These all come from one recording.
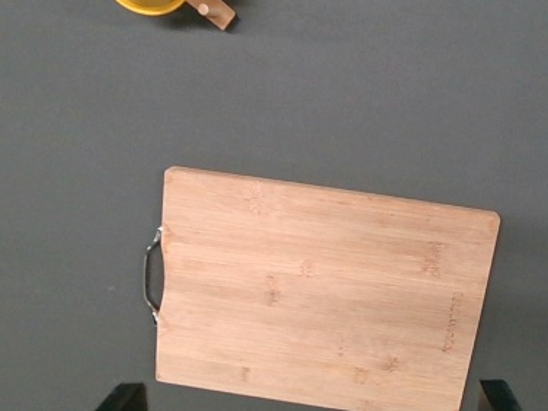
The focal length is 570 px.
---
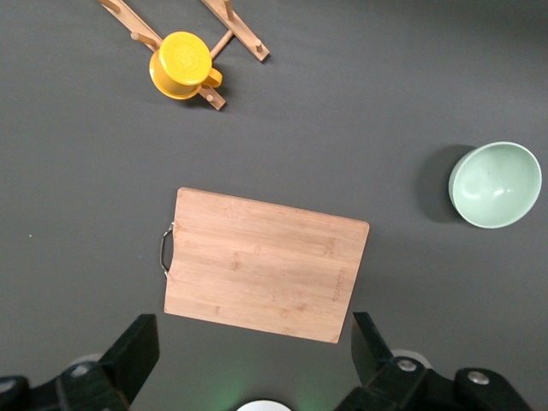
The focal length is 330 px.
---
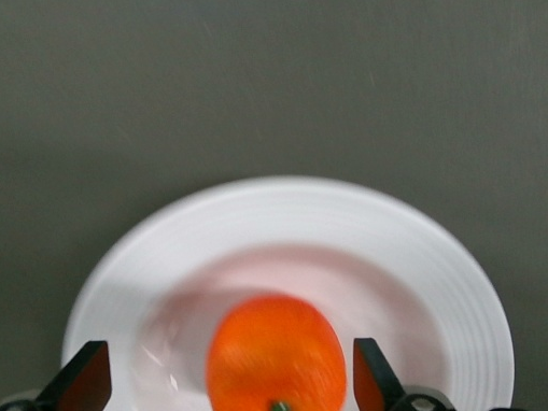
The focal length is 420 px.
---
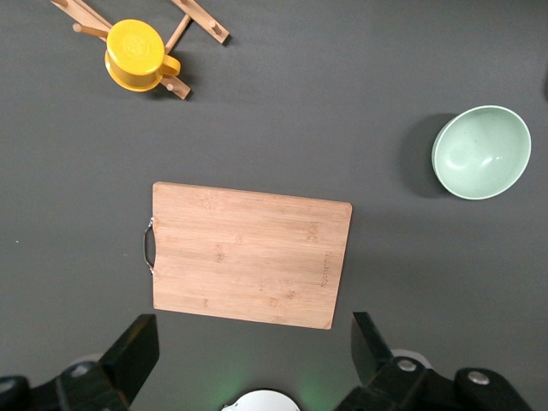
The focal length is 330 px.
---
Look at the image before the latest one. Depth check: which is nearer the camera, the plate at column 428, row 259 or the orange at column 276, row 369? The orange is closer to the camera.
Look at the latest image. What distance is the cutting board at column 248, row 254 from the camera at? 57.2 centimetres, roughly.
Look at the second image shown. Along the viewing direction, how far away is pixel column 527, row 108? It's roughly 53.1 centimetres from the lens.
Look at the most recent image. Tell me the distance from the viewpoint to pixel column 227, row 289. Roughly 59.4 centimetres.
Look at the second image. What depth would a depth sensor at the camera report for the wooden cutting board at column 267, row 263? 58.5 centimetres.
